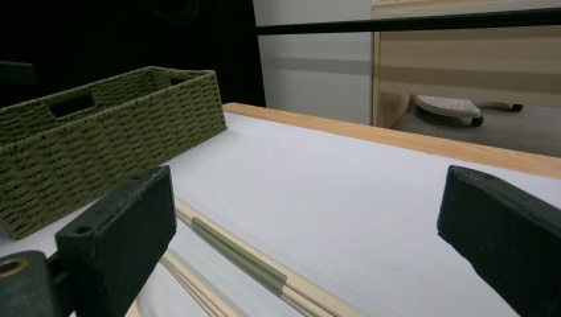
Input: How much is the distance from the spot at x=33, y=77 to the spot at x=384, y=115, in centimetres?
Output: ~159.4 centimetres
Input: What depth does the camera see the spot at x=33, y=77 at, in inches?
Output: Somewhere near 13.9 inches.
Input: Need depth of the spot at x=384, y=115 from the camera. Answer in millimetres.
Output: Its depth is about 1656 millimetres.
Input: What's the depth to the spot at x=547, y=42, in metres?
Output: The spot at x=547, y=42 sits about 1.058 metres away.
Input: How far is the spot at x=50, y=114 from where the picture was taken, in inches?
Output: Approximately 22.1 inches.
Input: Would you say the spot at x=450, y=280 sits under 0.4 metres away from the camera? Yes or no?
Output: Yes
